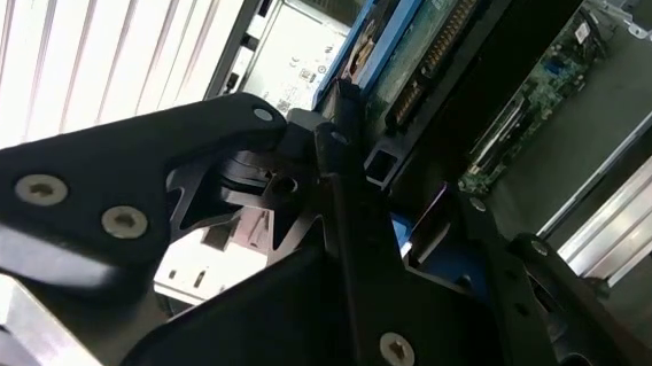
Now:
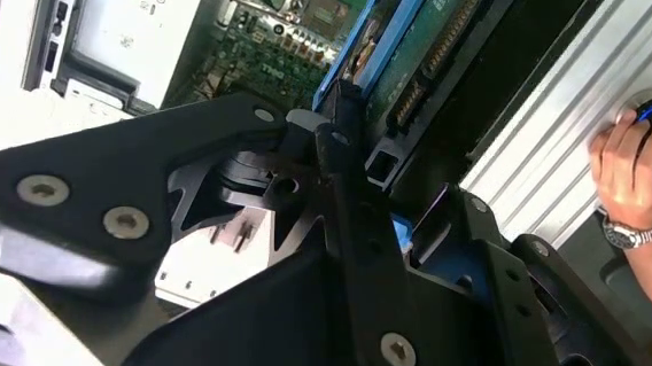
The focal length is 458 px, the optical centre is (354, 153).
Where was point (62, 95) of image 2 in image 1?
hidden
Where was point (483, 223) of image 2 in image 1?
on the gripper
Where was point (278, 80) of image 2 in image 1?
hidden
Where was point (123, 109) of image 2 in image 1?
hidden
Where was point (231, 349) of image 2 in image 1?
on the gripper
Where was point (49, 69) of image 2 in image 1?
hidden
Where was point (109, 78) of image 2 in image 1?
hidden
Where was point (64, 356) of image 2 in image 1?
on the gripper
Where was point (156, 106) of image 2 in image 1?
hidden
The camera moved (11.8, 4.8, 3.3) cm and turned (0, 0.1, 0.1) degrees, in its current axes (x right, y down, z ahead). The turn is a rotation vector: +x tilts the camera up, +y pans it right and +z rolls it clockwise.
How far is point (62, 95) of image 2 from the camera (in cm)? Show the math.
Same point in image 1: hidden, so can't triangulate
Estimated depth ≈ 36.5 cm
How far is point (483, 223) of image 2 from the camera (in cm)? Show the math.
Same point in image 1: it moves with the camera, so can't triangulate
Estimated depth ≈ 11.7 cm
